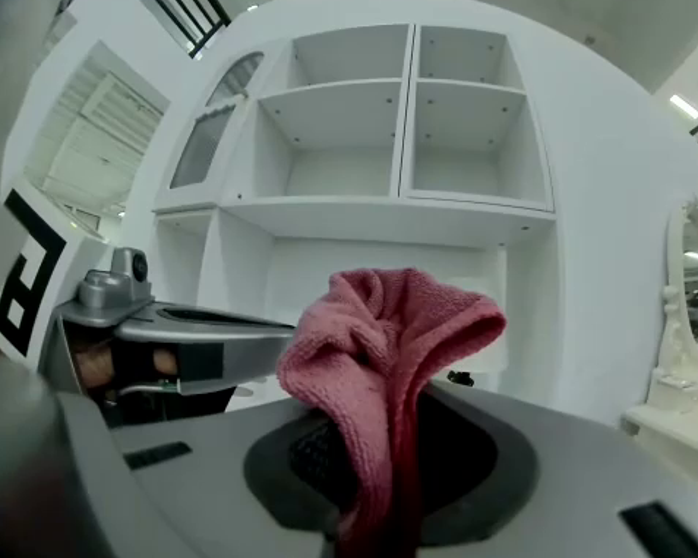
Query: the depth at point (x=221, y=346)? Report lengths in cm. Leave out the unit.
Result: 10.7
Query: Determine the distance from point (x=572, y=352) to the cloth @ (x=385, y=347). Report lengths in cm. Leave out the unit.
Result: 70.2
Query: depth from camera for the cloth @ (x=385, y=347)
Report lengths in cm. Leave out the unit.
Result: 9.7
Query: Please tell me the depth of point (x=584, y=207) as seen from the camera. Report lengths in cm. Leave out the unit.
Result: 42.6
